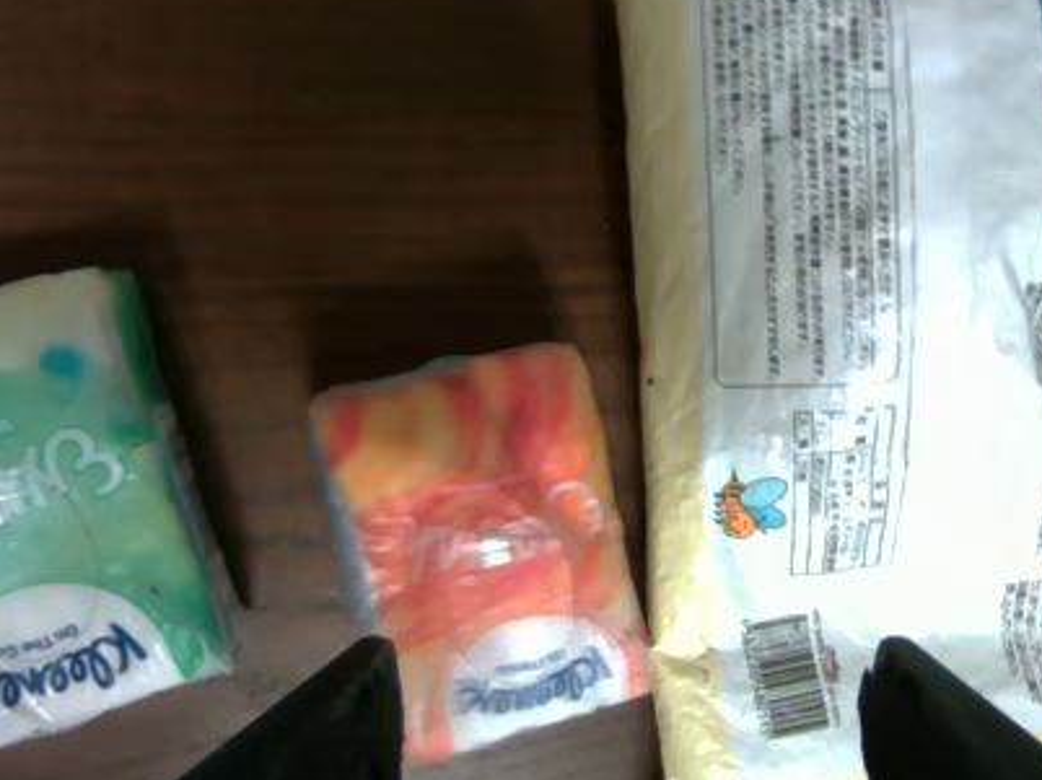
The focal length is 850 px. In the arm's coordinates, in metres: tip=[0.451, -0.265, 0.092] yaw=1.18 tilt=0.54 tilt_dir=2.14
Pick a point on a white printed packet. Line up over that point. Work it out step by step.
White printed packet: at (882, 66)
Where the gripper would land: (509, 567)
Gap right in the picture: about 0.063 m
Gap up in the picture: about 0.092 m
Picture right, in the arm's axes = (cos(yaw), sin(yaw)) = (cos(1.18), sin(1.18)) = (0.381, 0.925)
Picture up, in the arm's axes = (-sin(yaw), cos(yaw)) = (-0.925, 0.381)
Move = gap right * picture right + gap up * picture up = 0.063 * (0.381, 0.925) + 0.092 * (-0.925, 0.381) = (-0.061, 0.093) m
Target = tip + move = (0.451, -0.265) + (-0.061, 0.093) = (0.390, -0.172) m
Distance to move = sqrt((-0.061)^2 + 0.093^2) = 0.111 m
Lined up already (within 0.02 m)? 0.111 >= 0.02, so no
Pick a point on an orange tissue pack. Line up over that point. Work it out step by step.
Orange tissue pack: at (460, 444)
Where the gripper would land: (509, 567)
Gap right in the picture: about -0.009 m
Gap up in the picture: about 0.022 m
Picture right, in the arm's axes = (cos(yaw), sin(yaw)) = (cos(1.18), sin(1.18)) = (0.381, 0.925)
Picture up, in the arm's axes = (-sin(yaw), cos(yaw)) = (-0.925, 0.381)
Move = gap right * picture right + gap up * picture up = -0.009 * (0.381, 0.925) + 0.022 * (-0.925, 0.381) = (-0.024, 0.000) m
Target = tip + move = (0.451, -0.265) + (-0.024, 0.000) = (0.427, -0.265) m
Distance to move = sqrt((-0.024)^2 + 0.000^2) = 0.024 m
Lined up already (within 0.02 m)? 0.024 >= 0.02, so no
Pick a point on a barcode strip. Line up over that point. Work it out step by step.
Barcode strip: at (778, 643)
Where the gripper would land: (509, 567)
Gap right in the picture: about 0.061 m
Gap up in the picture: about -0.022 m
Picture right, in the arm's axes = (cos(yaw), sin(yaw)) = (cos(1.18), sin(1.18)) = (0.381, 0.925)
Picture up, in the arm's axes = (-sin(yaw), cos(yaw)) = (-0.925, 0.381)
Move = gap right * picture right + gap up * picture up = 0.061 * (0.381, 0.925) + (-0.022) * (-0.925, 0.381) = (0.044, 0.048) m
Target = tip + move = (0.451, -0.265) + (0.044, 0.048) = (0.495, -0.217) m
Distance to move = sqrt(0.044^2 + 0.048^2) = 0.065 m
Lined up already (within 0.02 m)? 0.065 >= 0.02, so no
